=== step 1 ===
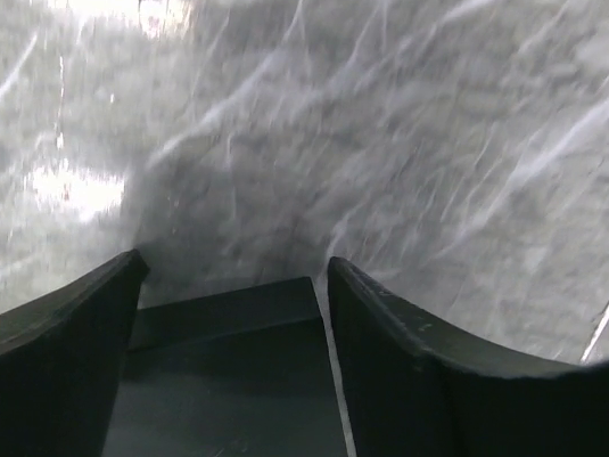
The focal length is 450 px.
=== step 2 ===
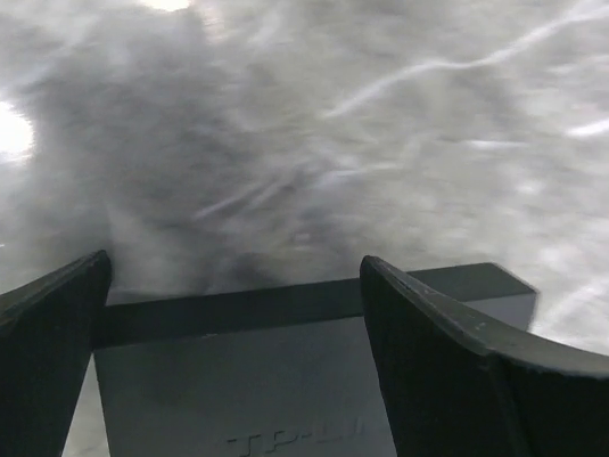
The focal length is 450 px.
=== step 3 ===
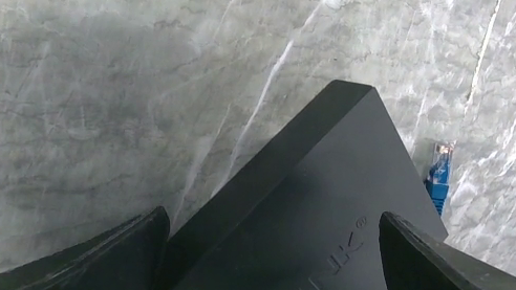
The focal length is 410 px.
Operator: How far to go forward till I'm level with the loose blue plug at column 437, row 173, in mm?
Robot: 57 mm
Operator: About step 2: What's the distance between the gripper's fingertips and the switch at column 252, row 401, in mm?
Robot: 50 mm
